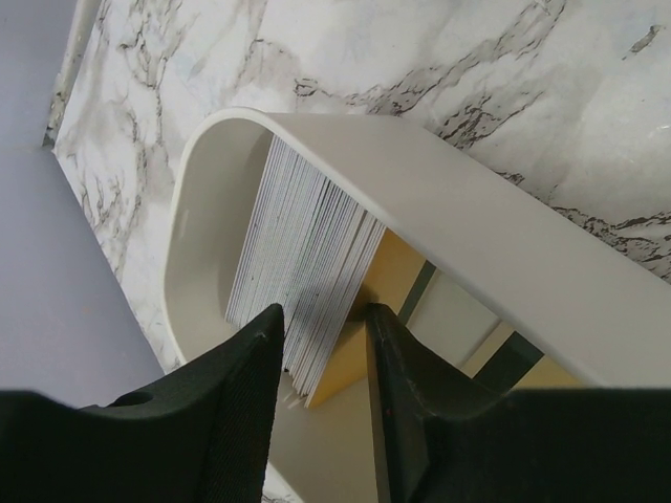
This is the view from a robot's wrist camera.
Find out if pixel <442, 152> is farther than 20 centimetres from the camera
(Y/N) N
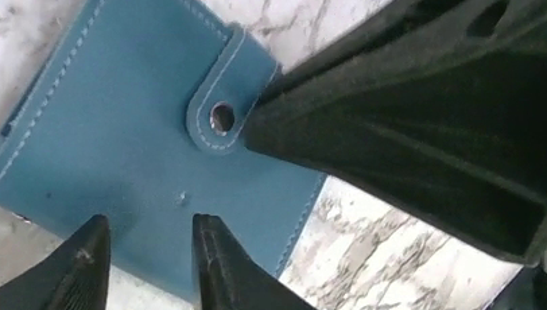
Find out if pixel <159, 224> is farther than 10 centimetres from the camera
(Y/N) Y
